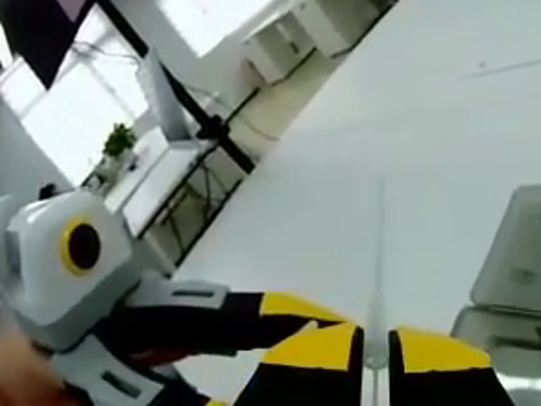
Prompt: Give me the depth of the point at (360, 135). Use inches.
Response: About 24.3 in.

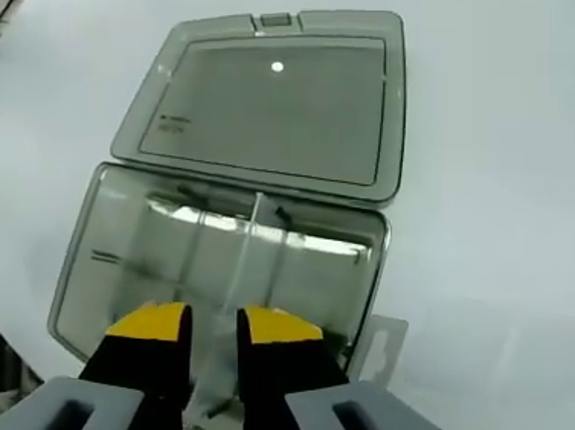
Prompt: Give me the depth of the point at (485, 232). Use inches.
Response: About 5.9 in.

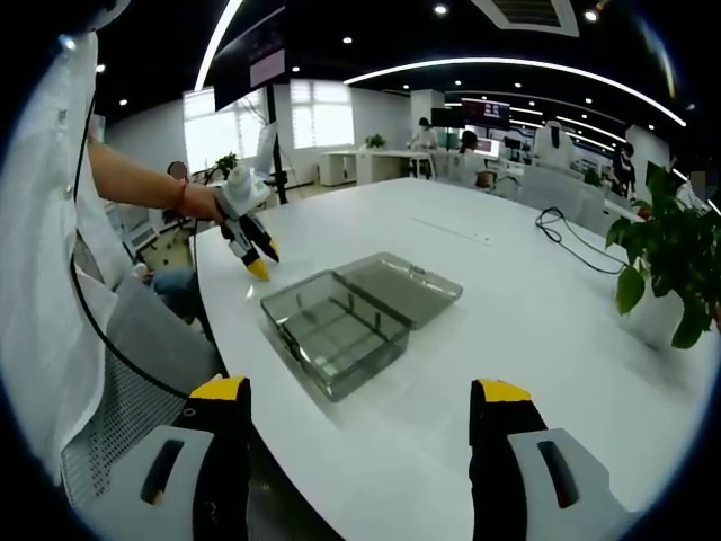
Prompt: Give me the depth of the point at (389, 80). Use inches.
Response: About 177.4 in.

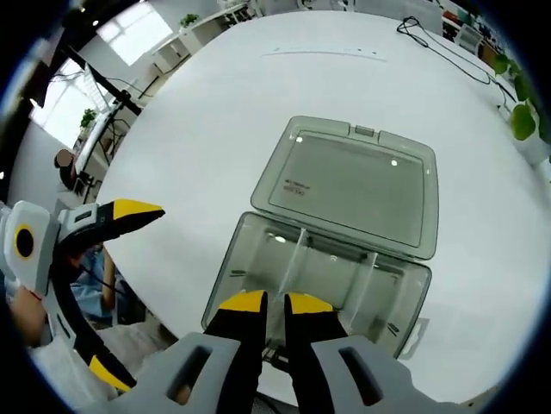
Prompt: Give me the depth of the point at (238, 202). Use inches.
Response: About 8.2 in.

